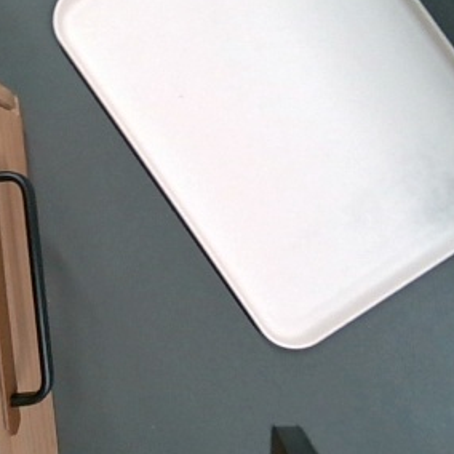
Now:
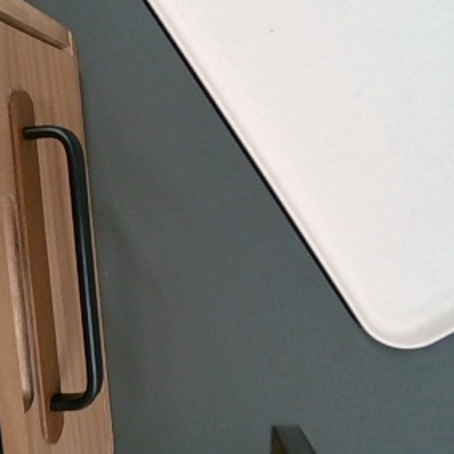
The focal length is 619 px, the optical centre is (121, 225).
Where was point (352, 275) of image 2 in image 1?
[252, 291]
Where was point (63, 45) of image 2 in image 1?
[11, 107]
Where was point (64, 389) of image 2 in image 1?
[21, 389]
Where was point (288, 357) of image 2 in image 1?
[204, 362]
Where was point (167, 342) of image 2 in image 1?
[103, 356]
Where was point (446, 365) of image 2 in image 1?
[329, 361]
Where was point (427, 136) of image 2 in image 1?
[303, 178]
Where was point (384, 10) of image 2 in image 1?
[266, 81]
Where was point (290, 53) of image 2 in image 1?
[195, 114]
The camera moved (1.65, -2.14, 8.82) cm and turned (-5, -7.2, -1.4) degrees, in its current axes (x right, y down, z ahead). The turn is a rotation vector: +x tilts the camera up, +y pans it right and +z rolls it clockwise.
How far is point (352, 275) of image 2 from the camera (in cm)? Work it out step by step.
Same point in image 1: (252, 291)
Lens distortion: small
Without the rotation = (252, 291) rotated by (5, 7.2, 1.4) degrees = (334, 242)
Disparity in y = 242 - 275 = -33 px
Pixels from centre = 242 - 225 = 17 px
Depth = (focal length × move down - pixels from centre × move ahead) / disparity = (619 × (-2.14) - 17 × 8.82) / (-33) = (-1324.66 - 149.94) / (-33) = -1474.6 / (-33) = 44.7 cm
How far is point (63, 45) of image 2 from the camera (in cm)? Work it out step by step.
Same point in image 1: (11, 107)
Lens distortion: small
Without the rotation = (11, 107) rotated by (5, 7.2, 1.4) degrees = (92, 50)
Disparity in x = 92 - 63 = 29 px
Pixels from centre = 92 - 121 = -29 px
Depth = (focal length × move right - pixels from centre × move ahead) / disparity = (619 × 1.65 - (-29) × 8.82) / 29 = (1021.35 - (-255.78)) / 29 = 1277.13 / 29 = 44.0 cm
